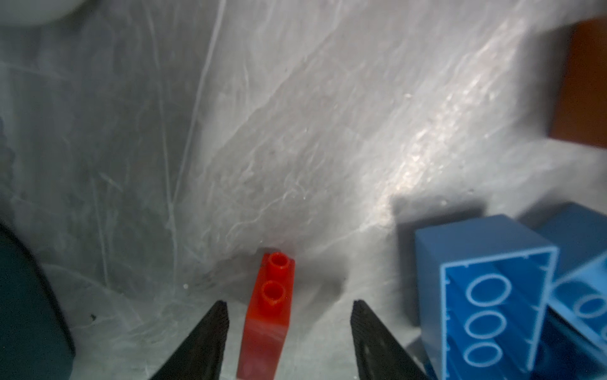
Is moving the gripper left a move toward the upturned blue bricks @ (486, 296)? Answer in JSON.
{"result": false}

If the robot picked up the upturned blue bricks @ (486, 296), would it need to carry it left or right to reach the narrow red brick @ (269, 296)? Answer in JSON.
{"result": "left"}

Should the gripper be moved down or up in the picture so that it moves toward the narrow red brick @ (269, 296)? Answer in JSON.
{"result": "up"}

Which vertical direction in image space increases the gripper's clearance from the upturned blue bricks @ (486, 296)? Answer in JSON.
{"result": "down"}

